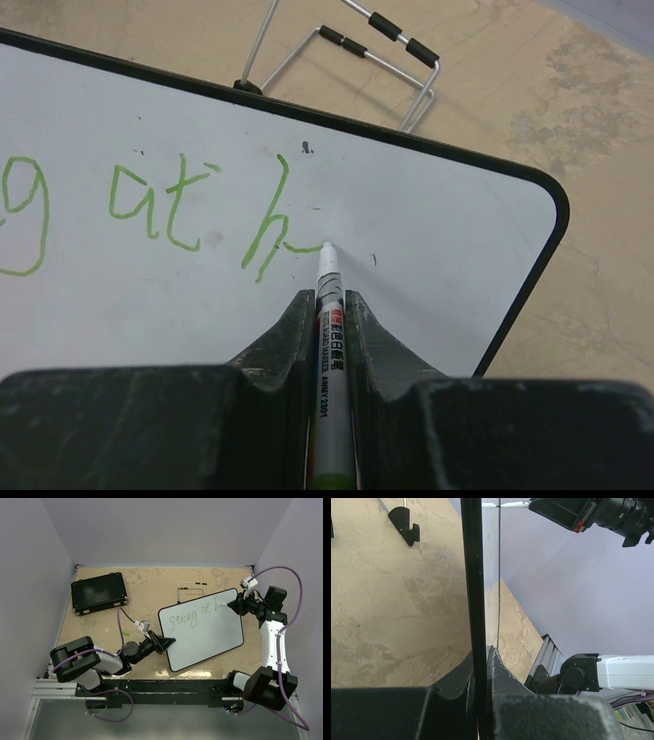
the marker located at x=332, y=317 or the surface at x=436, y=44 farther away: the surface at x=436, y=44
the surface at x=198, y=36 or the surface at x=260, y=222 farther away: the surface at x=198, y=36
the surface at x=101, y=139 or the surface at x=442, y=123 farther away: the surface at x=442, y=123
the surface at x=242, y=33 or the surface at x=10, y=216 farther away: the surface at x=242, y=33
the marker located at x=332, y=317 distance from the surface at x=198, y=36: 43.2 cm
